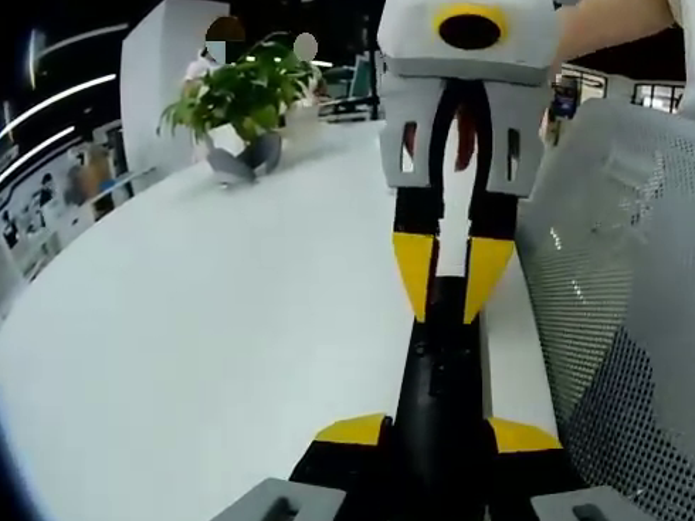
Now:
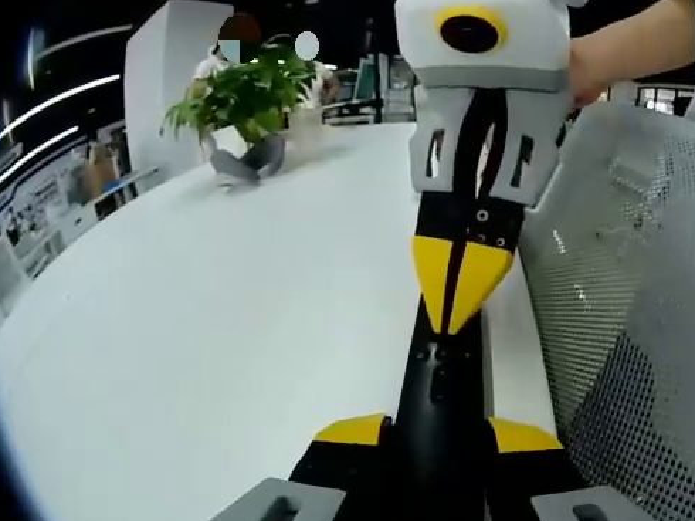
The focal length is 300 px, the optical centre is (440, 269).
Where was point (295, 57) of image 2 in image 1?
[292, 55]
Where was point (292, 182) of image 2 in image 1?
[289, 180]
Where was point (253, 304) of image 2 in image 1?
[251, 302]
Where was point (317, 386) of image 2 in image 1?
[316, 384]
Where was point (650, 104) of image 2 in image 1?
[646, 101]
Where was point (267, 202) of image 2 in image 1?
[264, 200]
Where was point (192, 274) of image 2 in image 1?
[190, 273]
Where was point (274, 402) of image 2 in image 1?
[274, 400]
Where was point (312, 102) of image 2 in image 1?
[309, 100]
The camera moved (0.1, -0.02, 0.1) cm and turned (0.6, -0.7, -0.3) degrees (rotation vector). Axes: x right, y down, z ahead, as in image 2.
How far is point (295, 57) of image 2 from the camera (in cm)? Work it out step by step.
Match in image 1: (292, 55)
Lens distortion: too large to triangulate
Depth by eye: about 50.5 cm
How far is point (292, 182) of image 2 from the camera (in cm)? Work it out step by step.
Match in image 1: (289, 180)
Lens distortion: too large to triangulate
Depth by eye: about 48.2 cm
